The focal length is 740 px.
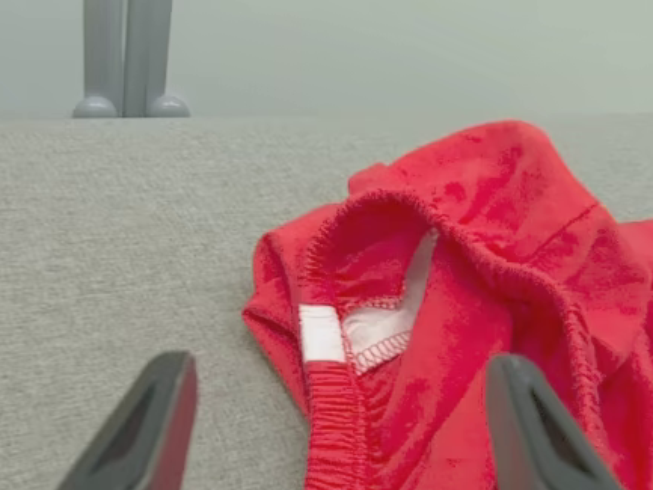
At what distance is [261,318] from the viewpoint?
0.253 metres

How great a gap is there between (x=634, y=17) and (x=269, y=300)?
81.1cm

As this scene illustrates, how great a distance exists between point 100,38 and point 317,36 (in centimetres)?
20.8

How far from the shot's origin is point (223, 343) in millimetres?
257

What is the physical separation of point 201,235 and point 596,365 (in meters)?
0.167

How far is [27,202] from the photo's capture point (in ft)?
1.013

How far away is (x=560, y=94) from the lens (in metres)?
0.930

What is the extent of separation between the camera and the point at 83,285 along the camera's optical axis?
268 mm

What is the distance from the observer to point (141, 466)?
81mm

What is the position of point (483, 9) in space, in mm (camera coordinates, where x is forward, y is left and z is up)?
(811, -165, 246)

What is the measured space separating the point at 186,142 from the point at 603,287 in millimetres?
237

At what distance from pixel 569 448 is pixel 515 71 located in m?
0.845

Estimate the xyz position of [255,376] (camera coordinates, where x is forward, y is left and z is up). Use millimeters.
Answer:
(247, 24, -45)

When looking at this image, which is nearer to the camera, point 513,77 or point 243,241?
point 243,241

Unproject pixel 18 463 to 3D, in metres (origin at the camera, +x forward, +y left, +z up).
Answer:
(0.200, 0.087, -0.062)

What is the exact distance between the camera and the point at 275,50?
29.11 inches

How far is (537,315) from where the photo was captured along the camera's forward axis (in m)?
0.218

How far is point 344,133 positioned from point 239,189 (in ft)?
0.357

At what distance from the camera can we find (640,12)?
0.909 meters
